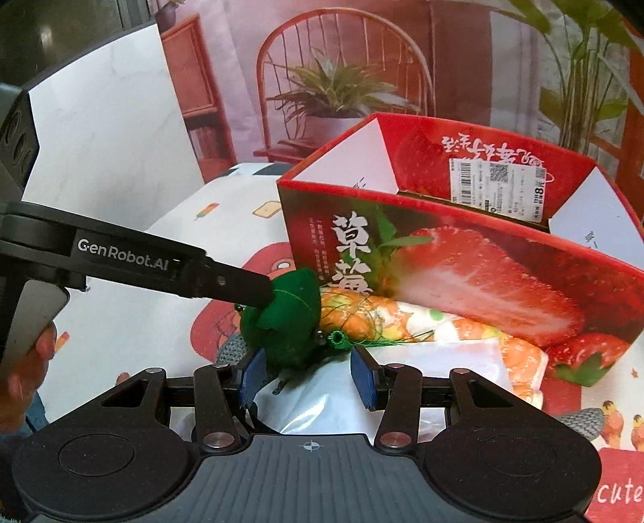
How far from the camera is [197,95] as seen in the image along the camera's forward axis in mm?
715

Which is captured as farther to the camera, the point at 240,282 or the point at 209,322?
the point at 209,322

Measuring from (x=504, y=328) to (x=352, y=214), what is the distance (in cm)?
14.3

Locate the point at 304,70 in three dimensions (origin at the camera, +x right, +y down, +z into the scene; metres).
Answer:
(-0.006, -0.460, 0.540)

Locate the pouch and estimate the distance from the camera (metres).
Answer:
(290, 318), 0.160 metres

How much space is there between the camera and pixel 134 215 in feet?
3.44

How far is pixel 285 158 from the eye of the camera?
74.2 centimetres

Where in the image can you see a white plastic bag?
(334, 402)

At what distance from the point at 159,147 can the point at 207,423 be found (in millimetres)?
1172

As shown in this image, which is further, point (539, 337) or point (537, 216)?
point (537, 216)

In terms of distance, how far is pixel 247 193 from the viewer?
509 mm

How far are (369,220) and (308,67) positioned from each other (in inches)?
21.18

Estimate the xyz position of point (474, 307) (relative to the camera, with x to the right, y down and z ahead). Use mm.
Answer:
(121, 19, 193)

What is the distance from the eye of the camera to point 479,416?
0.197 feet

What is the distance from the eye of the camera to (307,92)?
0.58 metres

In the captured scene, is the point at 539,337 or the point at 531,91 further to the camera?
the point at 531,91

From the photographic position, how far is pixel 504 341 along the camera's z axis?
0.18 m

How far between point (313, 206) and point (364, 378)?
14.1 cm

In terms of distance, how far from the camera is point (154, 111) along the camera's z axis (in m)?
0.87

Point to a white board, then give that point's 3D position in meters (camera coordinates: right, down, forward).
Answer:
(101, 141), at (-0.754, -0.512, 0.824)

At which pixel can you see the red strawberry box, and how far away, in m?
(483, 274), 0.173 m
